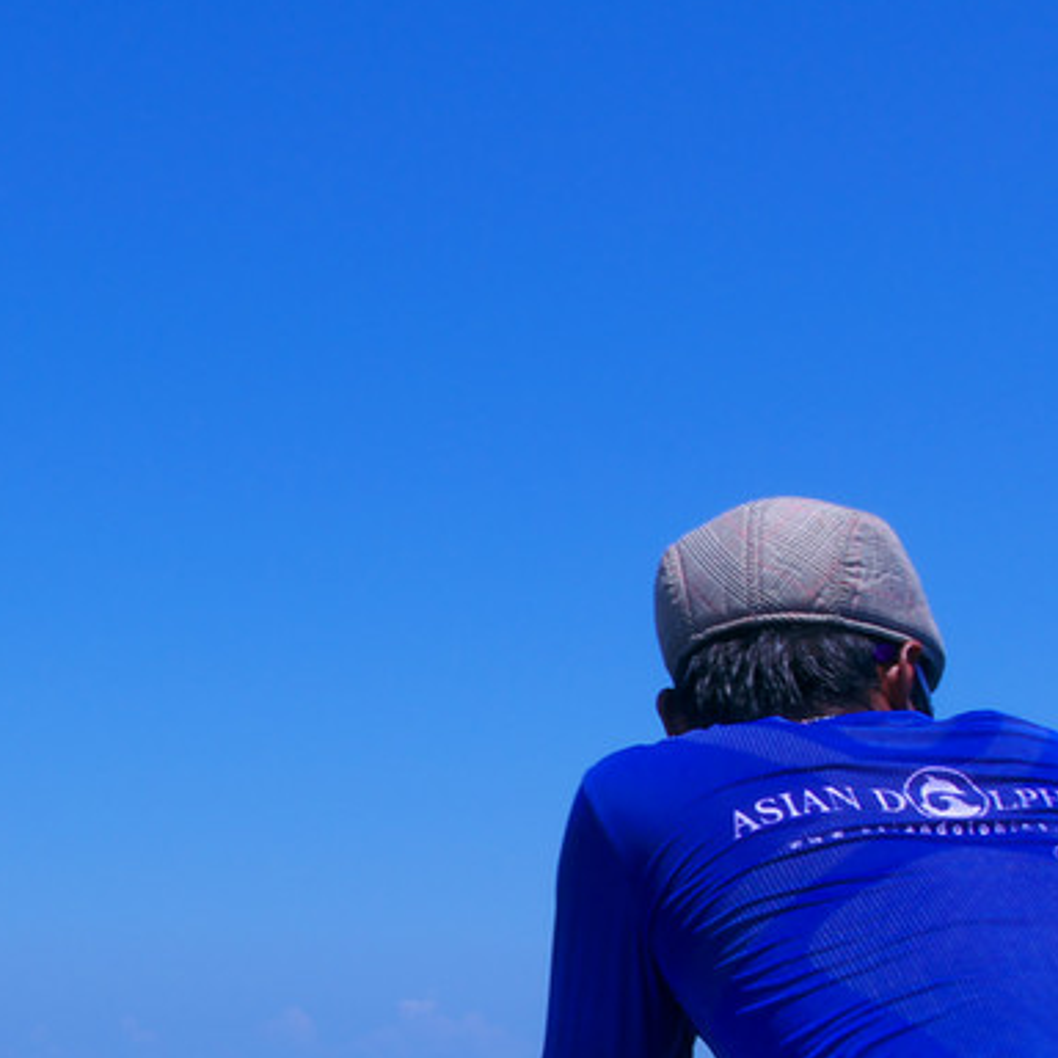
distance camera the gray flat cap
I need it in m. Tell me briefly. About 2.23 metres.
